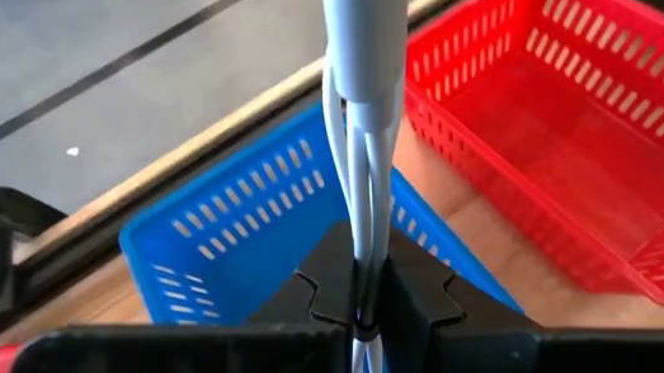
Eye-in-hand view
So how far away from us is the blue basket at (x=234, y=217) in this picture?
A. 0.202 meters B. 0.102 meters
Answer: A
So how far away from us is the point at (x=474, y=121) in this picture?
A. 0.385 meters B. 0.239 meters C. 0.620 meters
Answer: B
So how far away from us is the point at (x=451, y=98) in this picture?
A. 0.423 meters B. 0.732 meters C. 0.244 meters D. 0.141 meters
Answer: C
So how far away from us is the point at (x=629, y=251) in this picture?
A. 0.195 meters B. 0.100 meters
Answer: A
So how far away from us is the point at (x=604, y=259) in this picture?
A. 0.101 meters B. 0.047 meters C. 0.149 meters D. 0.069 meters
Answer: C
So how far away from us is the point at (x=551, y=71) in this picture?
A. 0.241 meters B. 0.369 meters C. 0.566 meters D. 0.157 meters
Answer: A
